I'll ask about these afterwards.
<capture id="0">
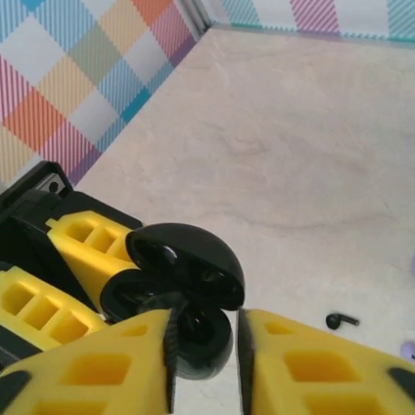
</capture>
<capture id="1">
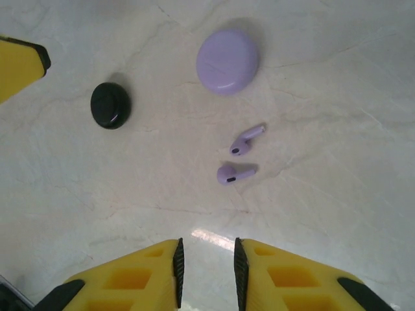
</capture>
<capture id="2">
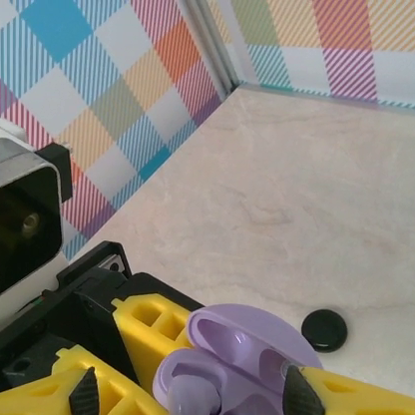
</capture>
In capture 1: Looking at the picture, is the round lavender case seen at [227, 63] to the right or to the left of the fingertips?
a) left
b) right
b) right
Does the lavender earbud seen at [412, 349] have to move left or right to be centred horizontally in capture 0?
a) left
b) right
a) left
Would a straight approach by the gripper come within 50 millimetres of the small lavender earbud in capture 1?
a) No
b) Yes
b) Yes
